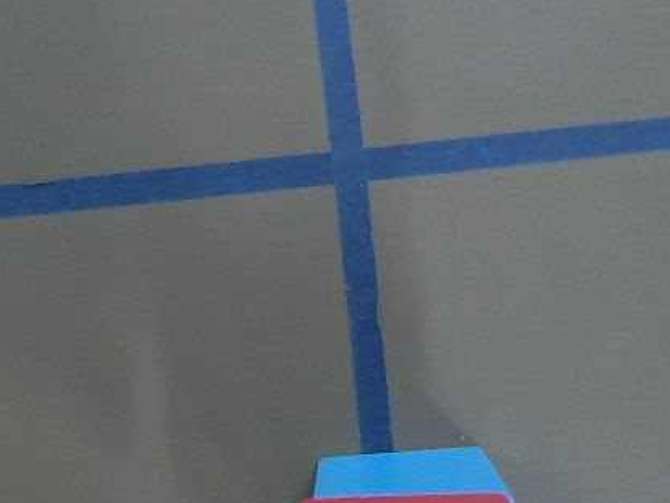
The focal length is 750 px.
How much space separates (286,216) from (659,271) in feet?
0.378

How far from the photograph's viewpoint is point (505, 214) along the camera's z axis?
0.228m

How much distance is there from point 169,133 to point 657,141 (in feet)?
0.486

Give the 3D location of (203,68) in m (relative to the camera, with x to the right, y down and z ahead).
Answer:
(-0.040, -0.055, 0.230)

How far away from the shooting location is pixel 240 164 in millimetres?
231

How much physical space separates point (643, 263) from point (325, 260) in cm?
9.7

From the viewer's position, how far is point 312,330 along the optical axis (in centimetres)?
23.1

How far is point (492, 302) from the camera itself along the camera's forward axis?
0.229 meters

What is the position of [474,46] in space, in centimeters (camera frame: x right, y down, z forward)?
(4.2, -6.2, 22.8)

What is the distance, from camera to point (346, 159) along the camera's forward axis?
22.9cm

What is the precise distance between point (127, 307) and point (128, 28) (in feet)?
0.277

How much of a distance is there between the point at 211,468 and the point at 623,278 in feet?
0.457

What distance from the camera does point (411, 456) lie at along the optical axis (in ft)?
0.734

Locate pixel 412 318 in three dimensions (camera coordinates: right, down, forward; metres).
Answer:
(0.024, 0.021, 0.230)

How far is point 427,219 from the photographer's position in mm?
229

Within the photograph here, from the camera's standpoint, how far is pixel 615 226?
8.94 inches

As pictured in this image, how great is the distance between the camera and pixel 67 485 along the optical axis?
0.767 ft

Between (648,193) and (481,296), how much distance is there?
5.9cm
